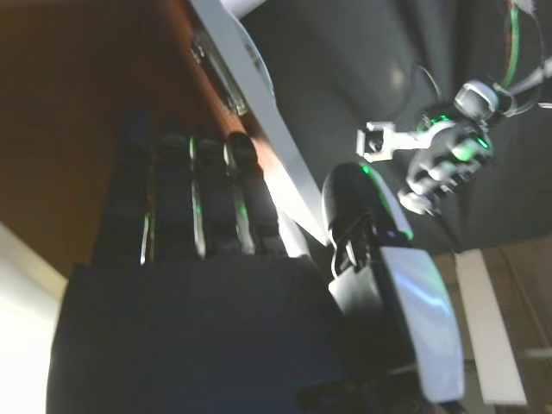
Operator: What's the depth to pixel (479, 56)?
A: 113.8 centimeters
B: 187.9 centimeters
C: 41.8 centimeters
D: 68.9 centimeters
Robot: D: 68.9 centimeters
Operator: What's the depth to pixel (507, 370)?
A: 281.4 centimeters
B: 129.5 centimeters
C: 27.4 centimeters
D: 59.6 centimeters
Robot: B: 129.5 centimeters
Operator: What's the depth to pixel (357, 38)?
A: 124.0 centimeters
B: 217.9 centimeters
C: 70.5 centimeters
Robot: C: 70.5 centimeters
Operator: What's the depth to pixel (286, 90)?
A: 81.8 centimeters
B: 37.7 centimeters
C: 177.3 centimeters
D: 17.4 centimeters
Robot: A: 81.8 centimeters
